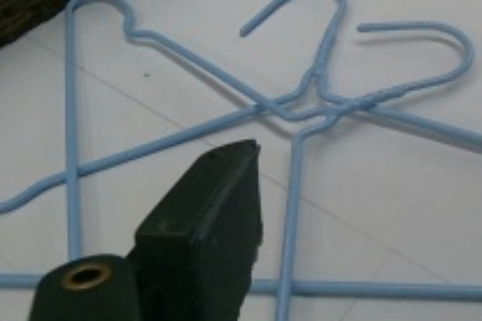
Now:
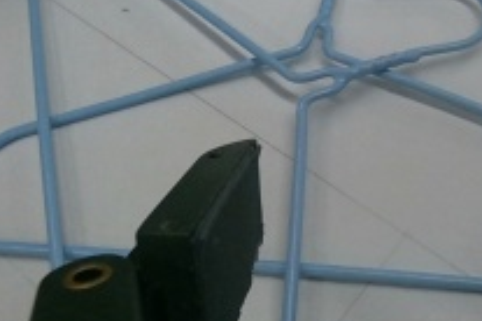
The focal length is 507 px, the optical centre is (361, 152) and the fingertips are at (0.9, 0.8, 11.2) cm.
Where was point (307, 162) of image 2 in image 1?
[301, 188]
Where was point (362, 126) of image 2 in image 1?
[353, 158]
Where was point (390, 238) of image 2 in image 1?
[378, 254]
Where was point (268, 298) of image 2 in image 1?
[262, 315]
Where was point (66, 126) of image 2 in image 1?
[91, 175]
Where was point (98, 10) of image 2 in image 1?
[124, 76]
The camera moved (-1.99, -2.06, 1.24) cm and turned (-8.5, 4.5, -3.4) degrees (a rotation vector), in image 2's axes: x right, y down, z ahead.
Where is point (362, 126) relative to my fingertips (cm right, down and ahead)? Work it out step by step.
In image 1: (353, 158)
Lens distortion: small
With the camera's turn undone = (353, 158) rotated by (8.5, -4.5, 3.4) degrees = (315, 81)
Disparity in x = 315 − 362 = -47 px
Pixels from centre = 315 − 361 = -46 px
Depth = (focal length × move right − pixels from centre × move ahead) / disparity = (507 × (-1.99) − (-46) × 1.24) / (-47) = (-1008.93 − (-57.04)) / (-47) = -951.89 / (-47) = 20.3 cm
Right of the camera = (x − centre x) × depth / focal length = (362 − 361) × 20.3 / 507 = 0.0 cm
Down from the camera = (y − centre y) × depth / focal length = (126 − 152) × 20.3 / 507 = -1.0 cm
Offset = (right, down, depth) − fingertips = (0.0, -1.0, 20.3) − (0.9, 0.8, 11.2) = (-0.9, -1.8, 9.1) cm
Would the fingertips close on that exact spot? no
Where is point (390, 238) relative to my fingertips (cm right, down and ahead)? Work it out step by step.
In image 1: (378, 254)
Lens distortion: small
With the camera's turn undone = (378, 254) rotated by (8.5, -4.5, 3.4) degrees = (334, 177)
Disparity in y = 177 − 238 = -61 px
Pixels from centre = 177 − 152 = 25 px
Depth = (focal length × move down − pixels from centre × move ahead) / disparity = (507 × (-2.06) − 25 × 1.24) / (-61) = (-1044.42 − 31) / (-61) = -1075.42 / (-61) = 17.6 cm
Right of the camera = (x − centre x) × depth / focal length = (390 − 361) × 17.6 / 507 = 1.0 cm
Down from the camera = (y − centre y) × depth / focal length = (238 − 152) × 17.6 / 507 = 3.0 cm
Offset = (right, down, depth) − fingertips = (1.0, 3.0, 17.6) − (0.9, 0.8, 11.2) = (0.1, 2.2, 6.4) cm
Would the fingertips close on that exact spot? no
